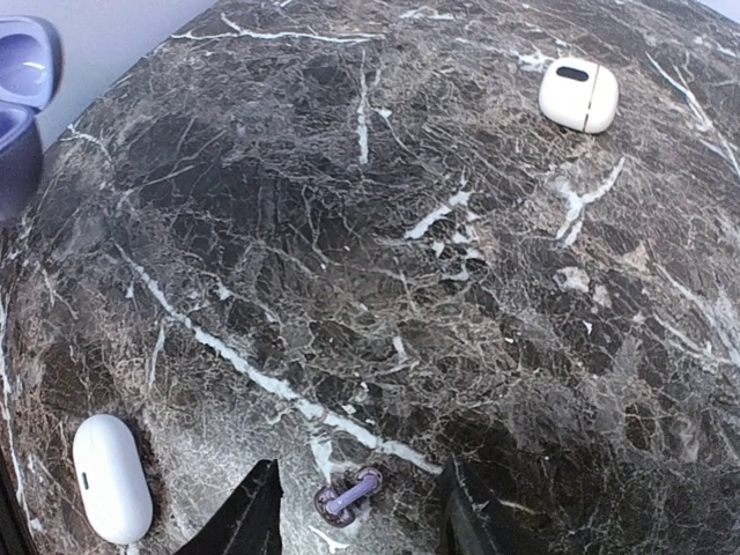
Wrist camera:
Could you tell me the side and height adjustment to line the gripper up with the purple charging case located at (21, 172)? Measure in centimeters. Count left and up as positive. 7.9, 8.1
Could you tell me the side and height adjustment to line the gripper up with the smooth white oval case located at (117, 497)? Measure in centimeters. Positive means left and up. 11.1, -6.3
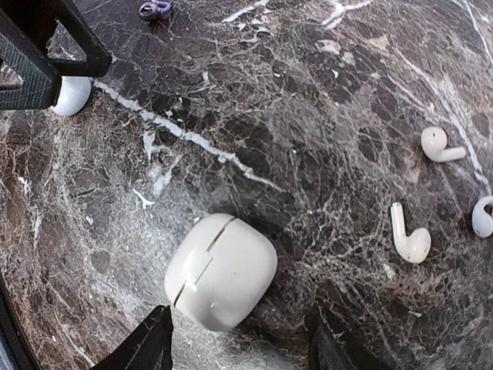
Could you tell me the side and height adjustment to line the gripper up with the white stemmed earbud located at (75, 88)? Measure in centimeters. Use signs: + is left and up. 12.6, 8.3
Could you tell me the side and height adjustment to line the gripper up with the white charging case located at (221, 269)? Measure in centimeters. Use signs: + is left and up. 0.8, 0.9
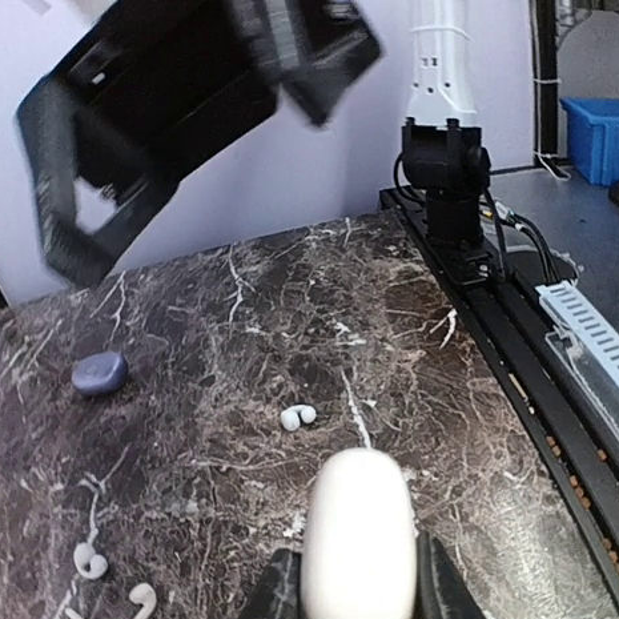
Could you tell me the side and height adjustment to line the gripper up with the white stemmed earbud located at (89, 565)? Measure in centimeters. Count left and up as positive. 18.2, -16.9
